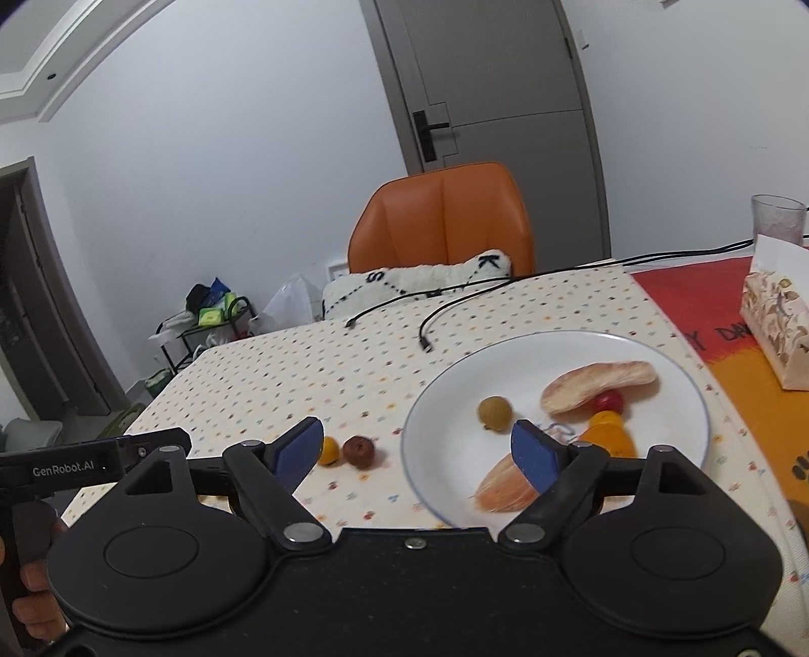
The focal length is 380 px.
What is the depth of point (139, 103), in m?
1.419
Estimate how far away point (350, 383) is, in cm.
40.6
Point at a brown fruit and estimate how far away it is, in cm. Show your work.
Pixel: (358, 450)
Endpoints: (358, 435), (358, 468)
Span in pixels = 468 - 435 = 33 px
Real span ≈ 2.6 cm
Distance = focal length · real span / span in pixels = 380 · 2.6 / 33 = 29.9 cm
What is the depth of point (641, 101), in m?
0.924
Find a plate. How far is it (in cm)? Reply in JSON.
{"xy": [448, 450], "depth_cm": 26.2}
